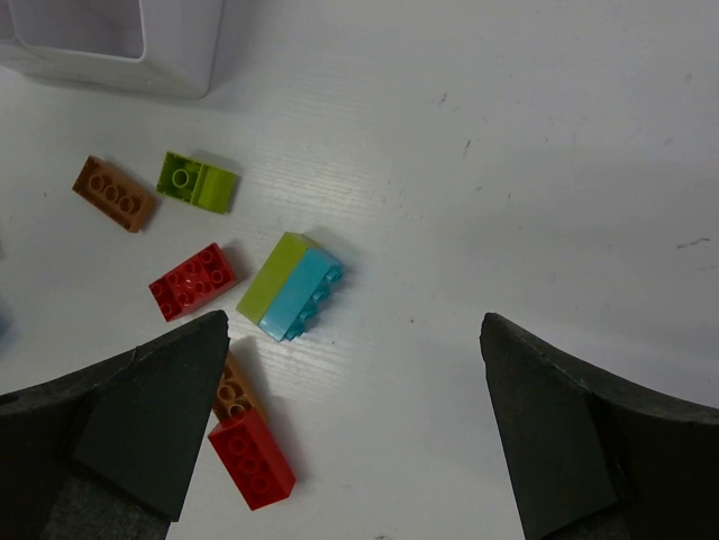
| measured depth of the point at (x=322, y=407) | 31.9 cm |
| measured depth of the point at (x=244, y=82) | 32.7 cm |
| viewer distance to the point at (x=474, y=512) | 29.8 cm |
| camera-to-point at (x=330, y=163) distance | 31.4 cm |
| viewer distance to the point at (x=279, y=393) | 32.5 cm |
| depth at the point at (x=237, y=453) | 30.1 cm |
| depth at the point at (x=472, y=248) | 29.5 cm |
